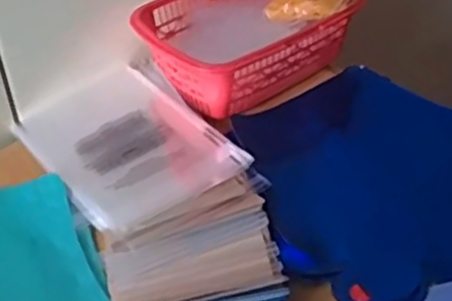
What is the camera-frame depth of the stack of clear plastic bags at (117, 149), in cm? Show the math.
Edge pixels: (13, 129), (252, 159)
Physical size across the line of sight ≈ 21.2 cm
Apparent size = √((252 - 13)² + (159 - 129)²) = 241 px
Focal length ≈ 680 px
Depth = focal length × physical size / apparent size = 680 × 21.2 / 241 = 59.8 cm
